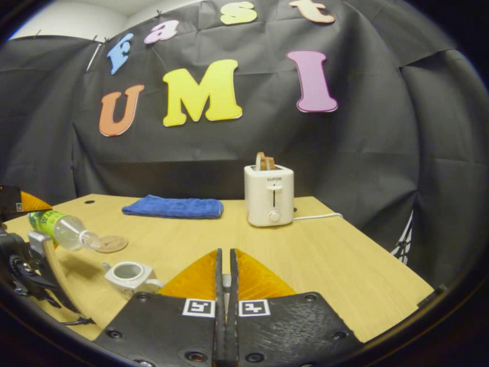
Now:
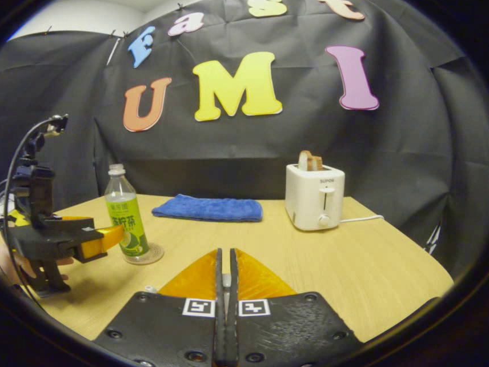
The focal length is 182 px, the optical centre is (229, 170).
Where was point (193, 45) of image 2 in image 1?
[166, 53]
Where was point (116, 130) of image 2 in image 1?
[92, 135]
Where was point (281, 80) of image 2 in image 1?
[243, 86]
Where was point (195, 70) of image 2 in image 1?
[165, 77]
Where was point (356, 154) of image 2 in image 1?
[315, 154]
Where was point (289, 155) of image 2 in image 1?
[248, 157]
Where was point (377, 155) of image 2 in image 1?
[337, 155]
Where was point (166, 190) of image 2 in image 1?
[137, 191]
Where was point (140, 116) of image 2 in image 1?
[114, 121]
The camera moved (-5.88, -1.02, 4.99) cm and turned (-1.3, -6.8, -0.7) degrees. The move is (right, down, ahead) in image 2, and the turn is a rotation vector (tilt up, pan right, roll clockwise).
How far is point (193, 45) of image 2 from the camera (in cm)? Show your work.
Match in image 1: (166, 53)
Lens distortion: too large to triangulate
Estimated depth ≈ 69.9 cm
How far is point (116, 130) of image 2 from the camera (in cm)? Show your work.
Match in image 1: (92, 135)
Lens distortion: too large to triangulate
Estimated depth ≈ 85.6 cm
